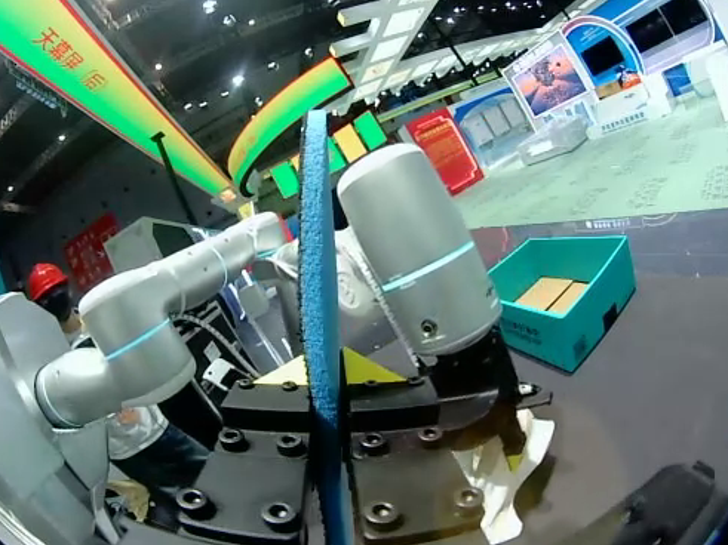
the teal box at (561, 296) camera distance (meters): 0.7
the spot at (438, 336) camera distance (meters): 0.3
the spot at (328, 42) camera distance (meters): 6.2
the spot at (278, 49) camera distance (meters): 5.7
the spot at (269, 184) camera distance (meters): 8.3
